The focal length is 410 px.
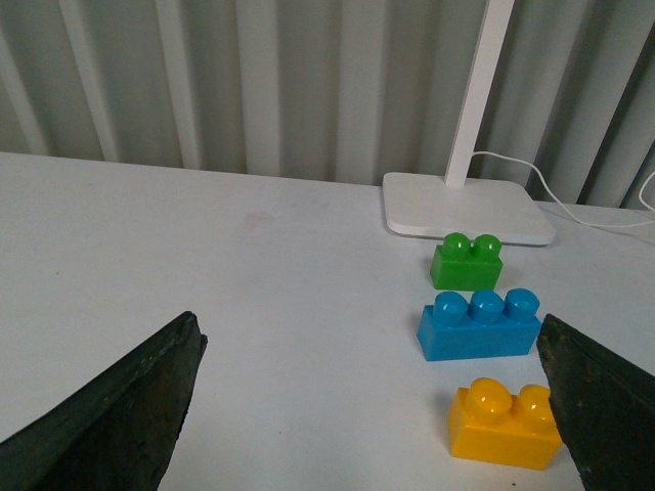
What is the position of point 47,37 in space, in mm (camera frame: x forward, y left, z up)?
(636, 439, 336)

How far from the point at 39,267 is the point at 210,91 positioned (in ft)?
1.22

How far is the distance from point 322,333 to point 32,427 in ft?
1.06

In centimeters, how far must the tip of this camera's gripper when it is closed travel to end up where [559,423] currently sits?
4.8

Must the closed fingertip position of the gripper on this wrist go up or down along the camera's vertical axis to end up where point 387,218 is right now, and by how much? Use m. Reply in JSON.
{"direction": "up", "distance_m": 0.061}

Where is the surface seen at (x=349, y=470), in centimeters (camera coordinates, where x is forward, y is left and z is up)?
(27.2, -1.5, -14.7)

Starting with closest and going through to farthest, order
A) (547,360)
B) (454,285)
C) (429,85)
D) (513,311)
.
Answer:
(547,360)
(513,311)
(454,285)
(429,85)

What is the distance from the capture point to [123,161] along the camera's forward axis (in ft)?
2.36

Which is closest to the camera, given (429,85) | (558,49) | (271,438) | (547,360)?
(547,360)

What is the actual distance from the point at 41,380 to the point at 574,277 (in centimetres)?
53.9

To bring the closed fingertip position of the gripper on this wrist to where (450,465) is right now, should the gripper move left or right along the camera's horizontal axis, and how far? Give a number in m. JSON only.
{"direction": "right", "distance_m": 0.074}

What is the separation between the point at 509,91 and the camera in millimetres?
598

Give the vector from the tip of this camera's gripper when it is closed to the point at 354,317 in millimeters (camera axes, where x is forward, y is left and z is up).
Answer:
(296, -16, -46)

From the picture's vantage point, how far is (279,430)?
0.29m

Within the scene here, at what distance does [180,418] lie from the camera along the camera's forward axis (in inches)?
3.54

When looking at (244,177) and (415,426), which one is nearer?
(415,426)

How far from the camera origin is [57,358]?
341 mm

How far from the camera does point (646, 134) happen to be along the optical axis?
1.906ft

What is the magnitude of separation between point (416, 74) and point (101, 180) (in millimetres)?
509

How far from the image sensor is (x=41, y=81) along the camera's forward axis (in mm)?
674

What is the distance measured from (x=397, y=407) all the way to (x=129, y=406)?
27.7 cm

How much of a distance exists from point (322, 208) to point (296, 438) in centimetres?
35.3

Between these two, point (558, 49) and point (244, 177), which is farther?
point (244, 177)

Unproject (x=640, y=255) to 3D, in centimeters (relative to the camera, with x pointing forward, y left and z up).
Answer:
(51.6, -39.9, -0.5)

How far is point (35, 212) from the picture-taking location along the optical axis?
0.54m

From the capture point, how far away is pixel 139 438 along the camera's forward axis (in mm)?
73

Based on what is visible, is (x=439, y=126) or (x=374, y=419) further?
(x=439, y=126)
